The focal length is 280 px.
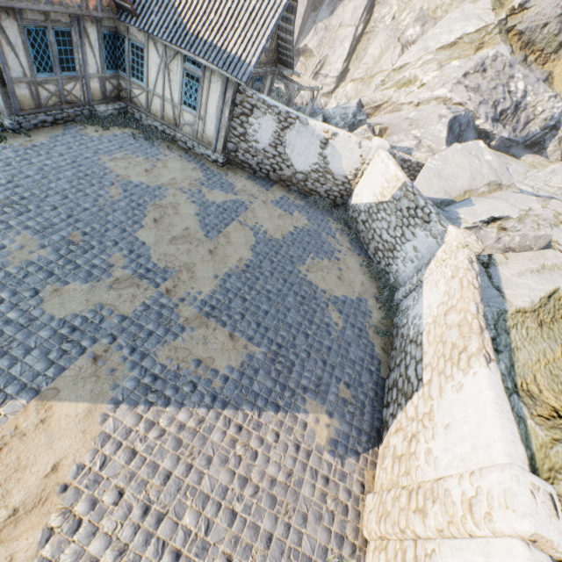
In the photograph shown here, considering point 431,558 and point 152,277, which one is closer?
point 431,558

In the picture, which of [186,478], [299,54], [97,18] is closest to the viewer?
[186,478]

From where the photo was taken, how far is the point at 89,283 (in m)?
6.65

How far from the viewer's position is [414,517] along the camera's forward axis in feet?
14.0

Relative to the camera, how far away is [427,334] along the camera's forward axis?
6988mm

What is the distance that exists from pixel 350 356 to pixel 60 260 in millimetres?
7795

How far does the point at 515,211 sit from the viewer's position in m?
9.00

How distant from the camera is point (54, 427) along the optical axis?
4.74 meters

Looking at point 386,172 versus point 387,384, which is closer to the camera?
point 387,384

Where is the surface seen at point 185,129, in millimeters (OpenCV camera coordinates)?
(-4061, -6456, 11977)

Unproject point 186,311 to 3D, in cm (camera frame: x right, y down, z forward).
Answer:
(-236, 76, 703)

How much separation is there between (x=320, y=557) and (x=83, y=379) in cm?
526

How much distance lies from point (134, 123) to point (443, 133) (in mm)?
14576

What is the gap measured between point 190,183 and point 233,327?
21.0 ft

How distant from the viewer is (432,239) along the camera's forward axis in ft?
29.4

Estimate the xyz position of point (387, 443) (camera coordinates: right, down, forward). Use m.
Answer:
(2.34, 3.56, 6.17)

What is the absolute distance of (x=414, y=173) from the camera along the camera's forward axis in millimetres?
12875

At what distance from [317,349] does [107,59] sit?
13.4m

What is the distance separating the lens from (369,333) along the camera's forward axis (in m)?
8.65

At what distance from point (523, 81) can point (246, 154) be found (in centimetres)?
1925

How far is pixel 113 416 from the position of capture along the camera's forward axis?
16.8ft

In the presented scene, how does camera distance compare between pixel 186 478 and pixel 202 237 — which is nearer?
pixel 186 478

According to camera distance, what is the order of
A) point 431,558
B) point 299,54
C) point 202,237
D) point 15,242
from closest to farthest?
point 431,558 → point 15,242 → point 202,237 → point 299,54
